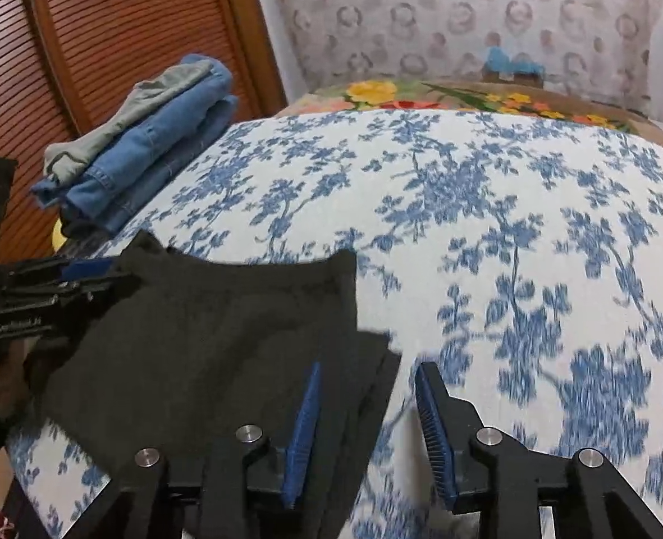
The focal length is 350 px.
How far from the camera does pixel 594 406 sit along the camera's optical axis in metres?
0.104

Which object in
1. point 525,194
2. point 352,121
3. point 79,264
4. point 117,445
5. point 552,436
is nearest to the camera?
point 552,436

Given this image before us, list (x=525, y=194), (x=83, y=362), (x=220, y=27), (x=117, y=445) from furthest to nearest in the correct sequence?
(x=220, y=27)
(x=525, y=194)
(x=83, y=362)
(x=117, y=445)

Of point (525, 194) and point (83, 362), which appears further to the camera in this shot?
point (525, 194)

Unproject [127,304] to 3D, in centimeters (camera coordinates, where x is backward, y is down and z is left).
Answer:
(-19.6, 2.1, 13.3)

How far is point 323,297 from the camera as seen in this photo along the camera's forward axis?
17.1cm

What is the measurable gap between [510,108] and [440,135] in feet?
2.948

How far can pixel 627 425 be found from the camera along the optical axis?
0.092m

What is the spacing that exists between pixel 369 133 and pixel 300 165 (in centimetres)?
7.6

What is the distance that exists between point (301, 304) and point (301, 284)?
0.012 m

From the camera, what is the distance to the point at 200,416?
0.440 feet

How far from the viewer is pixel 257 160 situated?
334mm

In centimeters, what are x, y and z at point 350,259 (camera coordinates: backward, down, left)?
(-19.1, -0.6, -1.0)

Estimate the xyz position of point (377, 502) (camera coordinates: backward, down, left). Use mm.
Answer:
(-107, 87, -15)

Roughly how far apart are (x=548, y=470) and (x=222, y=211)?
279 millimetres

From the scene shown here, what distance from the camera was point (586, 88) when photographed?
1298 millimetres

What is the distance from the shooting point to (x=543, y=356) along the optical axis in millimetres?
128

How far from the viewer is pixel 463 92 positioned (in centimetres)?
108.2

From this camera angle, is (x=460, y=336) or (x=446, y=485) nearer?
(x=446, y=485)

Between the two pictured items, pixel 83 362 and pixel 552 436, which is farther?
pixel 83 362

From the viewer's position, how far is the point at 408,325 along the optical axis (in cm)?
15.9

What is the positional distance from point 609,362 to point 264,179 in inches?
11.27

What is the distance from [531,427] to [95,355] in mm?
226
